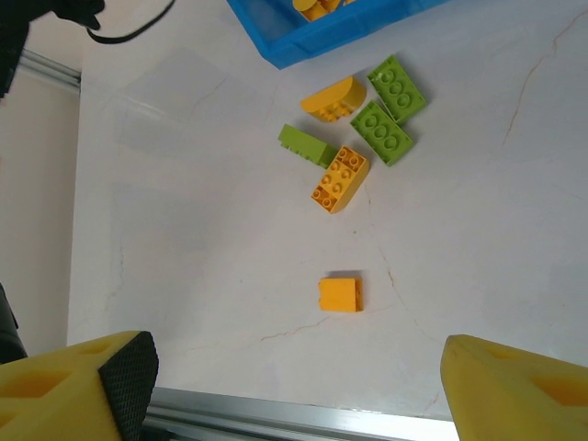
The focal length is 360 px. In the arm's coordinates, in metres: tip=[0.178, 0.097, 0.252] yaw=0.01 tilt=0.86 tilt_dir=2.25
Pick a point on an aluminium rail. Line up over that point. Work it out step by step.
Aluminium rail: pixel (276, 418)
Where the gripper would land: (473, 304)
Error right in the image ≈ -0.205 m
Error up in the image ≈ -0.129 m
Image right, in the arm's axes = (cos(yaw), sin(yaw)) = (cos(0.01), sin(0.01)) = (1.000, 0.010)
Image up, in the arm's axes = (-sin(yaw), cos(yaw)) = (-0.010, 1.000)
Move = error right × image right + error up × image up = -0.205 × (1.000, 0.010) + (-0.129) × (-0.010, 1.000) = (-0.204, -0.131) m
Goal = tip + move = (0.178, 0.097) + (-0.204, -0.131) = (-0.026, -0.034) m
Length of the move = √((-0.204)² + (-0.131)²) = 0.242 m
Lined up before moving (within 0.02 m)? 0.242 ≥ 0.02, so no
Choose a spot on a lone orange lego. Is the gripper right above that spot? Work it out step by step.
Lone orange lego: pixel (340, 294)
Where the gripper would land: (473, 304)
Error right in the image ≈ -0.113 m
Error up in the image ≈ 0.006 m
Image right, in the arm's axes = (cos(yaw), sin(yaw)) = (cos(0.01), sin(0.01)) = (1.000, 0.010)
Image up, in the arm's axes = (-sin(yaw), cos(yaw)) = (-0.010, 1.000)
Move = error right × image right + error up × image up = -0.113 × (1.000, 0.010) + 0.006 × (-0.010, 1.000) = (-0.113, 0.005) m
Goal = tip + move = (0.178, 0.097) + (-0.113, 0.005) = (0.065, 0.102) m
Length of the move = √((-0.113)² + 0.005²) = 0.113 m
Lined up (within 0.02 m)? 0.113 ≥ 0.02, so no
